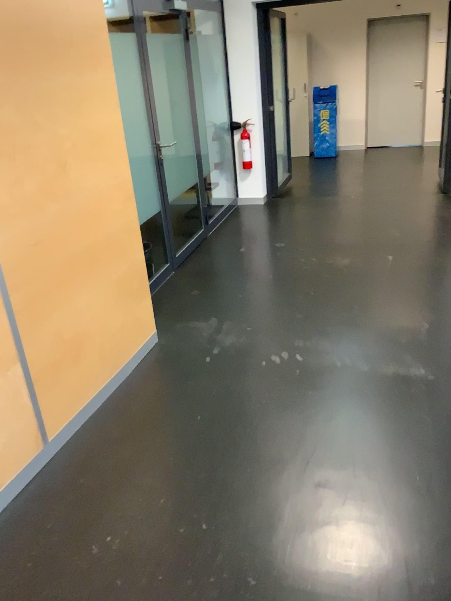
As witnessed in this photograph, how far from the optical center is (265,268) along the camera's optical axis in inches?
171

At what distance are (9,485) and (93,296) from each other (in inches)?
37.8

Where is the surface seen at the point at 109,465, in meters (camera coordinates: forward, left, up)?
(2.25, 0.48, -0.68)

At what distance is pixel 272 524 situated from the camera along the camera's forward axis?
6.16ft

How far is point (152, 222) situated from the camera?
14.8 feet

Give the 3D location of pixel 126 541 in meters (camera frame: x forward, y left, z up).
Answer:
(1.85, 0.33, -0.81)

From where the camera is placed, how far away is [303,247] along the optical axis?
4.71 meters

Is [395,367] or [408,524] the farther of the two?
[395,367]

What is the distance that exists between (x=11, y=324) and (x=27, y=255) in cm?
28

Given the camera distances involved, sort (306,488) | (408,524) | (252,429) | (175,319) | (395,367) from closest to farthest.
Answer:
(408,524), (306,488), (252,429), (395,367), (175,319)

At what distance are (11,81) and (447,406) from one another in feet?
7.42

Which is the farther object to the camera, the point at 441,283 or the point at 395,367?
the point at 441,283

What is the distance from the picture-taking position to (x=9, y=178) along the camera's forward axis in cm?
202

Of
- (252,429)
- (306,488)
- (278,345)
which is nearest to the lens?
(306,488)

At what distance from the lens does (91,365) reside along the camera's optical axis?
2.66 metres

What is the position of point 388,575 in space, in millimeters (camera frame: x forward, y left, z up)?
(1645, -488, -825)

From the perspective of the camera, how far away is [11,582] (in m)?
1.71

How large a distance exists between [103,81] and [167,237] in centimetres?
202

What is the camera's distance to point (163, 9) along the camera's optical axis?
4327mm

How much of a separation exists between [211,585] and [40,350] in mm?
1137

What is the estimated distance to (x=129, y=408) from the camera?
8.75 feet

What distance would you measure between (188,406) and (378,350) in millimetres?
1119

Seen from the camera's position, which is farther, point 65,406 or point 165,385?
point 165,385
